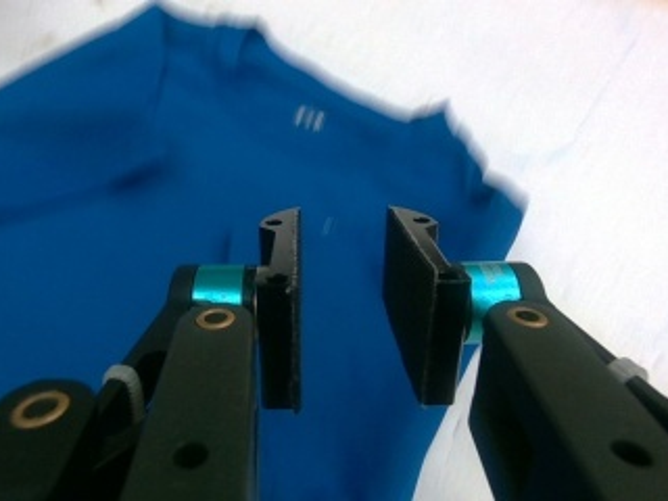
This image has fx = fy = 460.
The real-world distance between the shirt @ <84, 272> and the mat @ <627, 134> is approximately 28.8 centimeters.
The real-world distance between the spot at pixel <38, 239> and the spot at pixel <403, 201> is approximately 16.9 centimeters.
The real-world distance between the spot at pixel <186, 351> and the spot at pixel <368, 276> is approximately 13.9 centimeters.
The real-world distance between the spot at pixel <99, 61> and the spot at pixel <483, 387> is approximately 27.1 centimeters.
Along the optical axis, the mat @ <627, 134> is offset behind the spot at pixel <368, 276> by 6.4 centimeters.
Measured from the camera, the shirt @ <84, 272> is 18.7 centimeters away.
